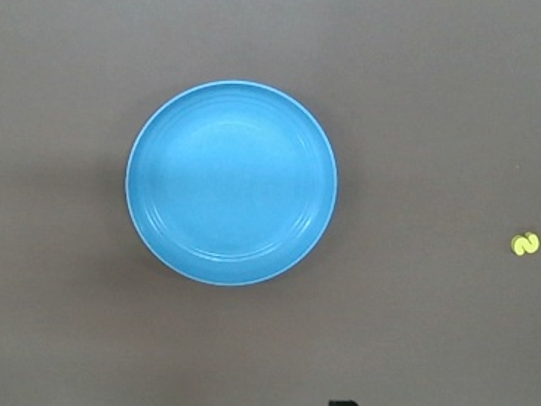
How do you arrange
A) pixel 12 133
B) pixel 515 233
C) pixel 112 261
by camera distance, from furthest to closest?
pixel 515 233, pixel 112 261, pixel 12 133

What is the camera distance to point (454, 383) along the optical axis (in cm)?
64.9

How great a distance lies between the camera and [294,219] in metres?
0.562

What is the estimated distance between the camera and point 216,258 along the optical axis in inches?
22.10

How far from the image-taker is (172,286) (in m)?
0.576

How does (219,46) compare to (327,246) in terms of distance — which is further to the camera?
(327,246)

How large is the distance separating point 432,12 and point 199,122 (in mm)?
235

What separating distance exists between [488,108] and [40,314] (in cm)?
48.8

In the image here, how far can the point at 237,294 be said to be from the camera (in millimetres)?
587

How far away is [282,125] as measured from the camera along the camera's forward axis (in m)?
0.538

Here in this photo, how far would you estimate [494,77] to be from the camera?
1.841ft

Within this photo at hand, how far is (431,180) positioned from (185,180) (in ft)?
0.788

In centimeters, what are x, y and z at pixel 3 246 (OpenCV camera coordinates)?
(-26.7, 4.4, 54.1)

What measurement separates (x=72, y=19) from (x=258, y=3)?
0.551 feet

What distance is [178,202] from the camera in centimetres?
54.6

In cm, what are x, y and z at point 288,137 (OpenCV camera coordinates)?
(1.6, -6.1, 54.2)

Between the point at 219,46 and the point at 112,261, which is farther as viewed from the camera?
the point at 112,261

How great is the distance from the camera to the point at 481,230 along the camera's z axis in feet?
1.979

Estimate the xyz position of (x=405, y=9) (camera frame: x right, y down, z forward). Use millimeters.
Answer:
(120, -175, 532)

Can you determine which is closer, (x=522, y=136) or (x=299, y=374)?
(x=522, y=136)

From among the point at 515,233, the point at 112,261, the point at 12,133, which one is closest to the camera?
the point at 12,133

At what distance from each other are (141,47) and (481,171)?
348 millimetres

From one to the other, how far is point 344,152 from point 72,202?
10.57 inches
